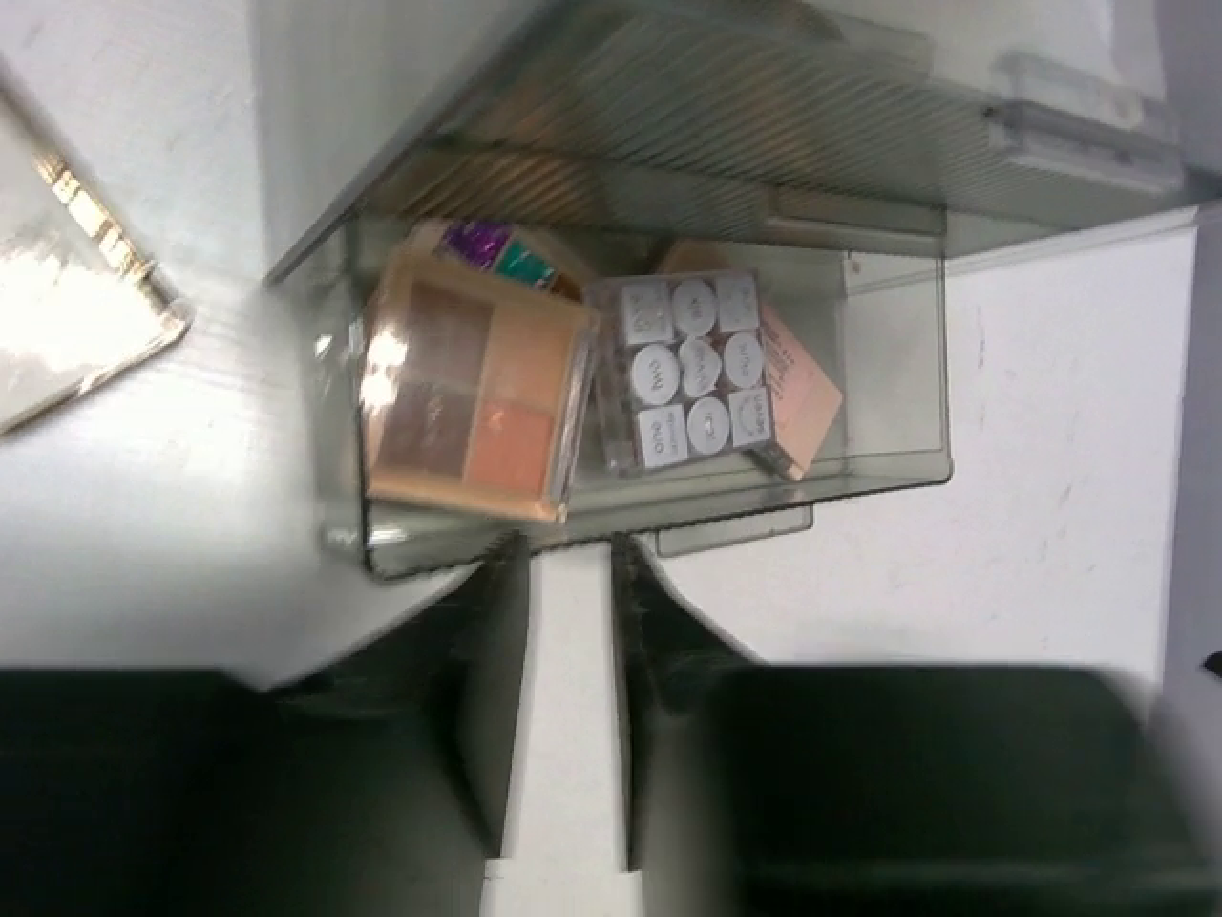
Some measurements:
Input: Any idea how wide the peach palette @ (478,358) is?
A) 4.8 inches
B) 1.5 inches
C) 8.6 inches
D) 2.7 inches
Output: D
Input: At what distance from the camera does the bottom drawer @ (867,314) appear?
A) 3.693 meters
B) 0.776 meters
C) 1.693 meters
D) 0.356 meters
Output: D
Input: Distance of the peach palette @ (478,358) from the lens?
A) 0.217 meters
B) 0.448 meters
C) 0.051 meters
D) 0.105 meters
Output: A
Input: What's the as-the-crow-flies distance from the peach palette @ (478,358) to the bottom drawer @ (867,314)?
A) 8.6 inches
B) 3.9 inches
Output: A
